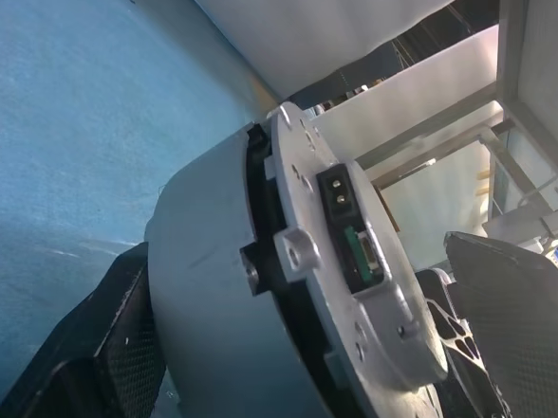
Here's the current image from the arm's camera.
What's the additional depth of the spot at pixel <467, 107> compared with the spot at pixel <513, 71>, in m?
0.153m
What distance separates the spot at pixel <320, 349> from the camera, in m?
0.061m
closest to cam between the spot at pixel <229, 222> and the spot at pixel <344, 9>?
The spot at pixel <229, 222>
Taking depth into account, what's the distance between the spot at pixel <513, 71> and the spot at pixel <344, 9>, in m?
0.419m
